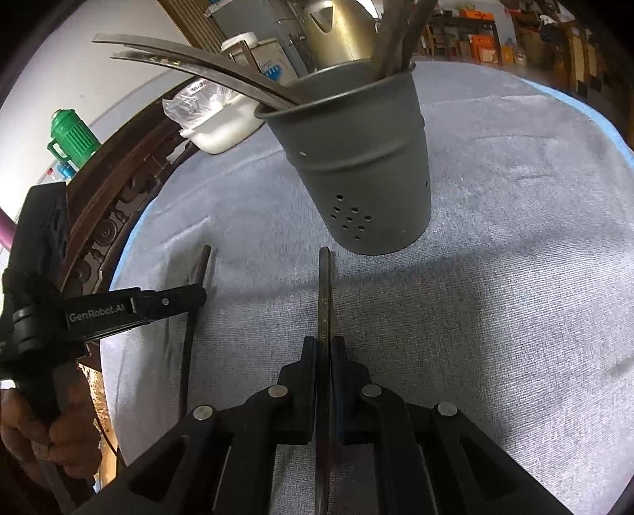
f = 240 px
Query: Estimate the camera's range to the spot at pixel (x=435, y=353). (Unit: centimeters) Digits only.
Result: 10.5
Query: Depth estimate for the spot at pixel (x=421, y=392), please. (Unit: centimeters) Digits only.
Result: 9.9
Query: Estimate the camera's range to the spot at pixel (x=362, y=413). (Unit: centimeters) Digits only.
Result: 7.2
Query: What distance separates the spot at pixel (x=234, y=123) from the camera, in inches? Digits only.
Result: 13.3
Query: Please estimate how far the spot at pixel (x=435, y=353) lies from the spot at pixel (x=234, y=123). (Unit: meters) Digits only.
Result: 0.434
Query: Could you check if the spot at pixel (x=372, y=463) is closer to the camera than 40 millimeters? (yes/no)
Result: no
